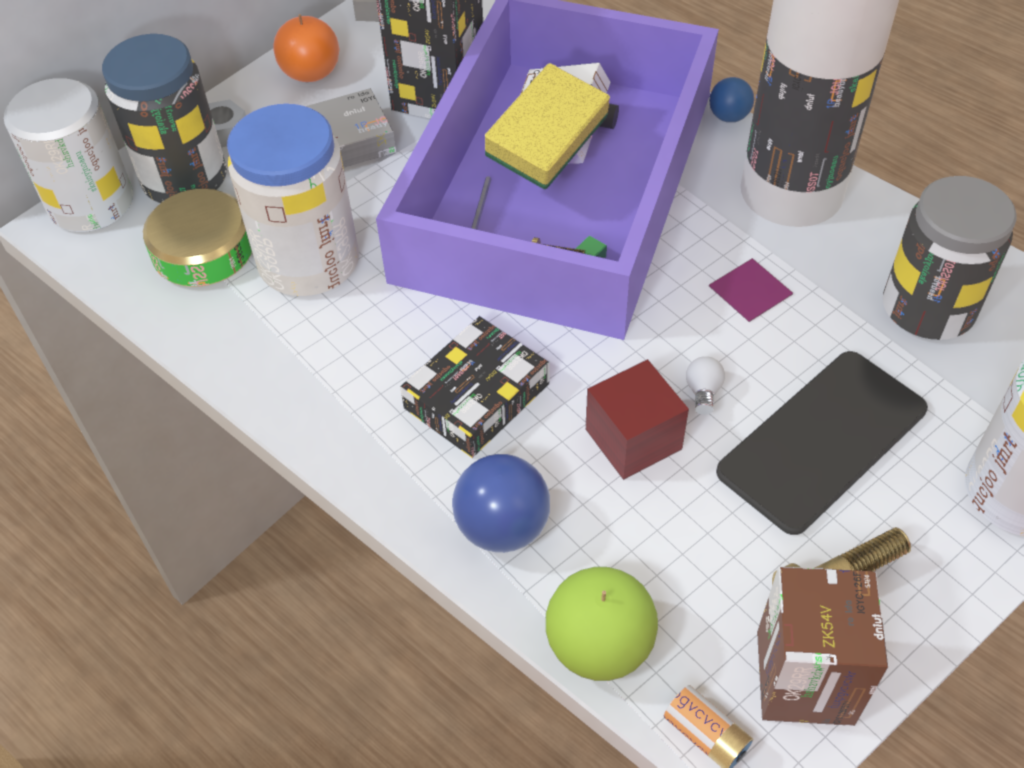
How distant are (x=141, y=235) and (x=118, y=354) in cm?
26.9

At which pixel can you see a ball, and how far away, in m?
[501, 503], 0.774 m

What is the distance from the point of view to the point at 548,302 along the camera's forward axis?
0.93 meters

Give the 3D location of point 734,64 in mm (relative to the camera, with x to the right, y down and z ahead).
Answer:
(419, -602, 2246)

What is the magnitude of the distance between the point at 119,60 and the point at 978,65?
5.823 feet

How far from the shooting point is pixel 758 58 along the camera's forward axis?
2254 millimetres

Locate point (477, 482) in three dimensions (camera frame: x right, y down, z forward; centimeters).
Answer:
(-2.3, 6.5, 78.3)

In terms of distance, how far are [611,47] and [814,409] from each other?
15.79 inches

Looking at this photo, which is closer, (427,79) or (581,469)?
(581,469)

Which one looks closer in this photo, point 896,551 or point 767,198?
point 896,551

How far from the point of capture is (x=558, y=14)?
1.07 m

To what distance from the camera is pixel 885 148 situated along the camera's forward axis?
2.10 meters

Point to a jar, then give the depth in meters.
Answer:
(163,116), 0.949 meters

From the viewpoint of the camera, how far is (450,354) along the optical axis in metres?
0.89

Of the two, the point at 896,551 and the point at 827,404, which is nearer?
the point at 896,551

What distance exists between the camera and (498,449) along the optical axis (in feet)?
2.87

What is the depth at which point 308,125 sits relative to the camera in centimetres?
88.5

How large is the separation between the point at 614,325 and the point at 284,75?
44.1 cm

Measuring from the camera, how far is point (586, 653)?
0.72 metres
